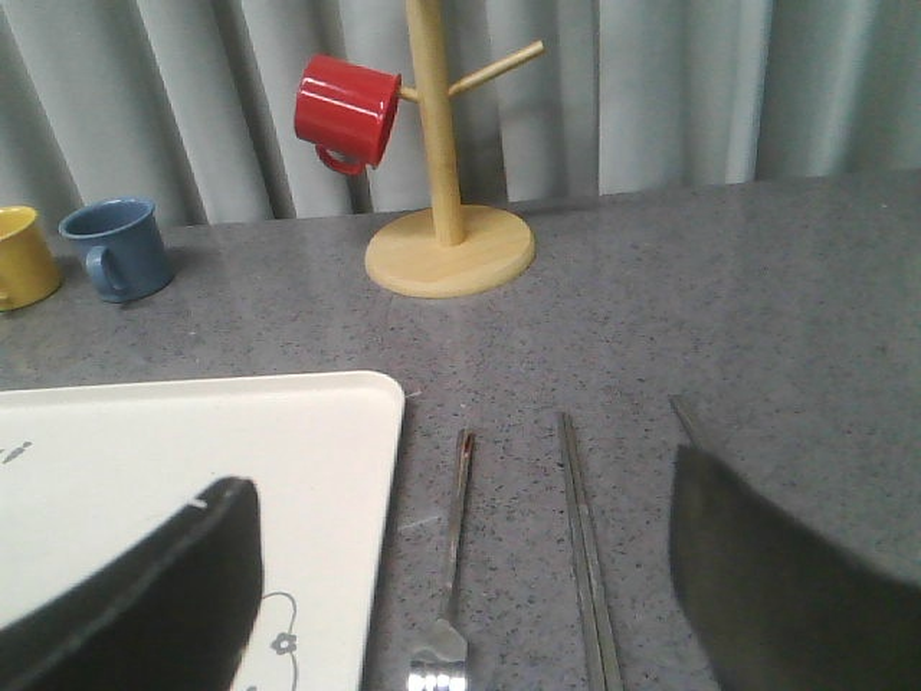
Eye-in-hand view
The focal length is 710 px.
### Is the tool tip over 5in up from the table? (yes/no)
Yes.

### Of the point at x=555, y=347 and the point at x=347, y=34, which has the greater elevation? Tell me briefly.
Of the point at x=555, y=347 and the point at x=347, y=34, the point at x=347, y=34 is higher.

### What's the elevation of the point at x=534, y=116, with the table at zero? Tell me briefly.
Measured up from the table, the point at x=534, y=116 is at 3in.

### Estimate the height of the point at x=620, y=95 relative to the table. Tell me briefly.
The point at x=620, y=95 is 4in above the table.

